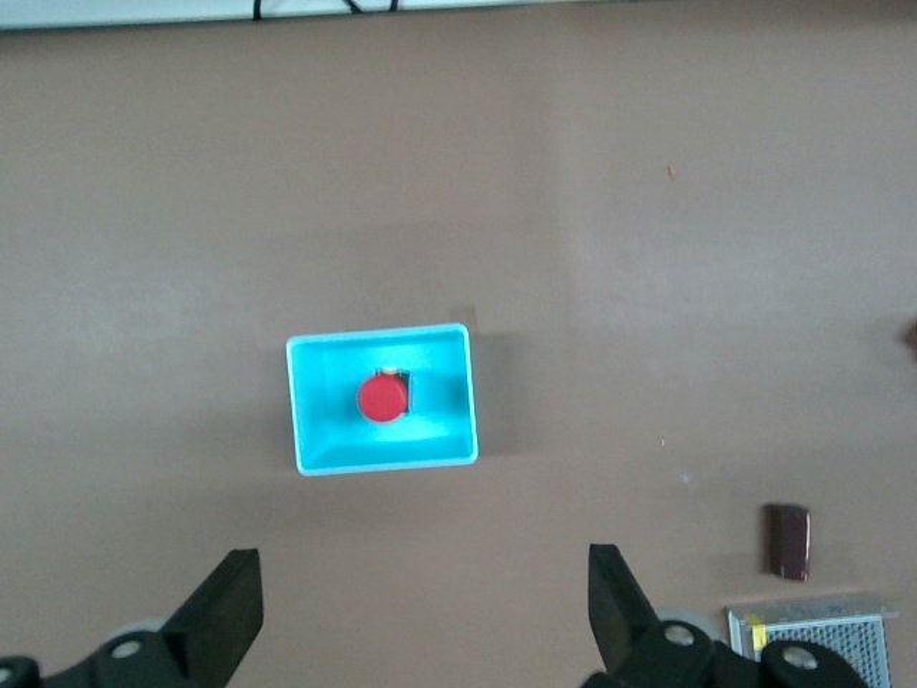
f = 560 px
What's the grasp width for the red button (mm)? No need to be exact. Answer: 38 millimeters
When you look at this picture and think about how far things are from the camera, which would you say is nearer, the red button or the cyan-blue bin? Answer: the red button
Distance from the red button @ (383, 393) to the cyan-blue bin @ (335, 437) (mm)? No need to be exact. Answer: 108 millimeters
